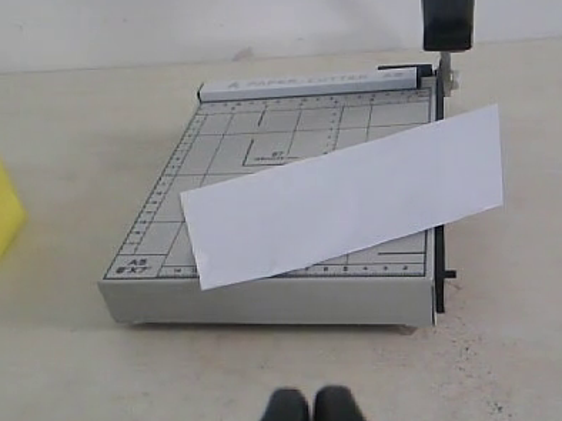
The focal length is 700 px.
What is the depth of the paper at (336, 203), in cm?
39.1
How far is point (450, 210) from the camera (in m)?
0.377
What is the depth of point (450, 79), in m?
0.504
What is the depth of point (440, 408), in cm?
32.5
